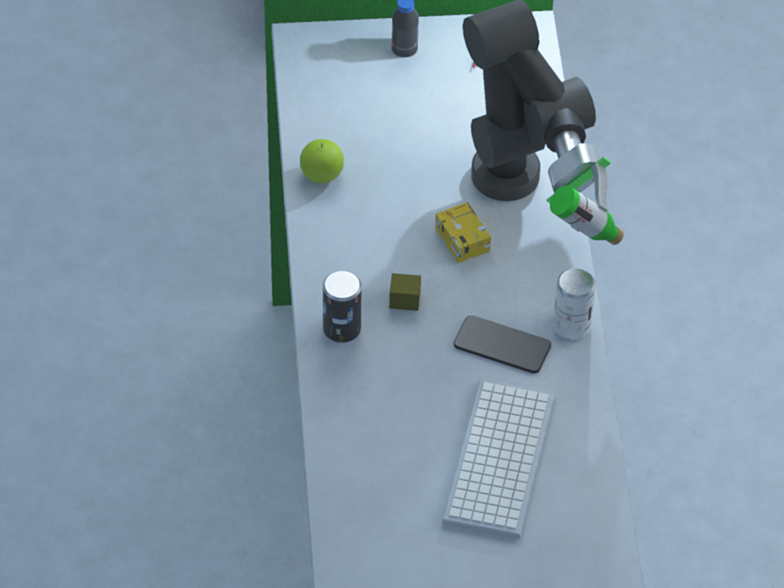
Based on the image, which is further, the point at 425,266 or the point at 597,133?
the point at 597,133

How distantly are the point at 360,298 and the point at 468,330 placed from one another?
20.6 centimetres

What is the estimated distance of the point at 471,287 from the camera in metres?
5.218

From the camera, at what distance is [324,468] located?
16.297ft

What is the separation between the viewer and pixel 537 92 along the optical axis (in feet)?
16.984

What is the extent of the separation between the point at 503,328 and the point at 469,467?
0.310 metres

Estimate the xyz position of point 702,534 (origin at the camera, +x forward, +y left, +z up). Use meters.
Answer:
(6.018, -0.625, -0.483)

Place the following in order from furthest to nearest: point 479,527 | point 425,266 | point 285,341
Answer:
point 285,341 > point 425,266 > point 479,527

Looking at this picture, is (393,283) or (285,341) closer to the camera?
(393,283)

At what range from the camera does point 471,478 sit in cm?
493.7

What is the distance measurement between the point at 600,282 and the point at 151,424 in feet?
3.362

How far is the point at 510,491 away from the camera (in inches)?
193.75

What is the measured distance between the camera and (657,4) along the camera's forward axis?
6964mm

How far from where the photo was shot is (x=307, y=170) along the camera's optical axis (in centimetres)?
532.6

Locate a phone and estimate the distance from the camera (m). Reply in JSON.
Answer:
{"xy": [502, 344], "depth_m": 5.128}

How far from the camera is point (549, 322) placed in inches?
203.56

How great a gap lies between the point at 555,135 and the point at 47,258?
5.402 feet

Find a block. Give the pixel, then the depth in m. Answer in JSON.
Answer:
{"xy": [405, 292], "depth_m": 5.152}

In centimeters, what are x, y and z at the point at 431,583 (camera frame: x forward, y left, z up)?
(482.6, -6.4, -46.7)
